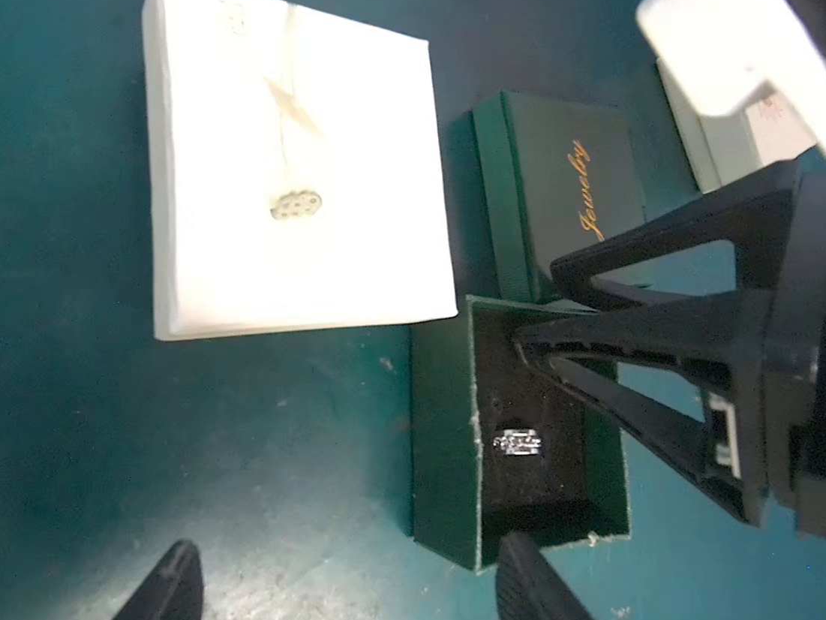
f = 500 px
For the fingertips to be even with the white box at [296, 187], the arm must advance 6.6 centimetres.
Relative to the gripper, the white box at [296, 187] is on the left.
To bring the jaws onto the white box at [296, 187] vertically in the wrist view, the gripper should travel 4.0 centimetres up.
